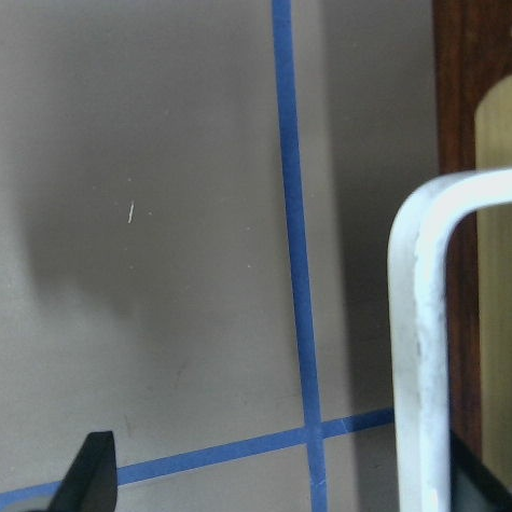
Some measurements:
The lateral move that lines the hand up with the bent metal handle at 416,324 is 3.7 cm to the right.
